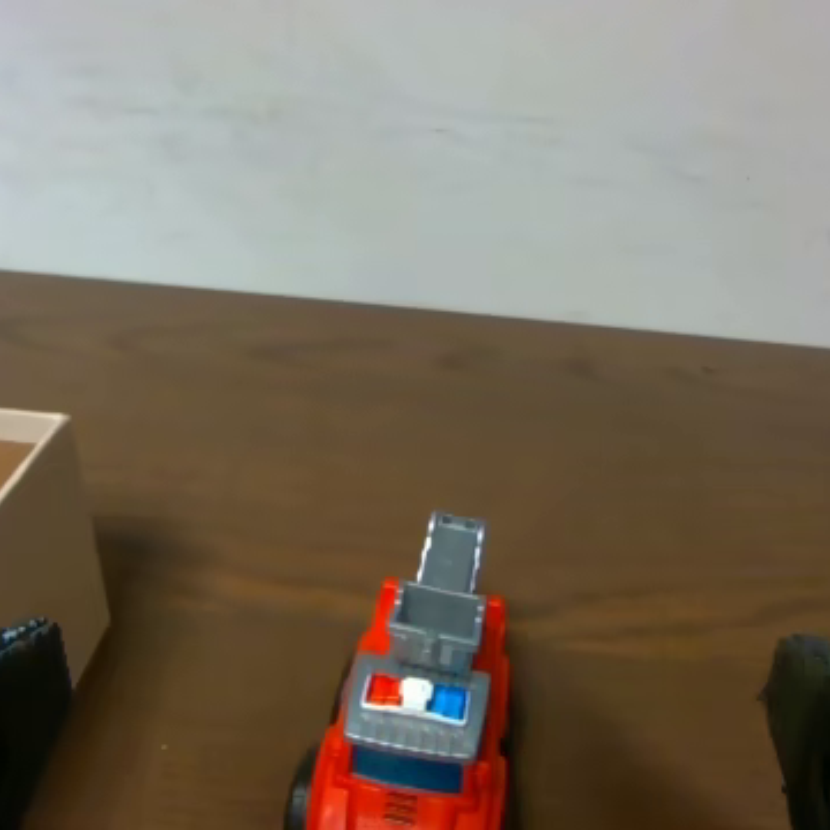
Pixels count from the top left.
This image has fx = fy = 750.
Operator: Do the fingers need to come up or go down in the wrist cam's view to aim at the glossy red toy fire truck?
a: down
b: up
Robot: a
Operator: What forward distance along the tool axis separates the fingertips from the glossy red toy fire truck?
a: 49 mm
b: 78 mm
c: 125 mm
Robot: b
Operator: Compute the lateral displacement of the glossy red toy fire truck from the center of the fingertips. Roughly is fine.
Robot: 2 mm to the left.
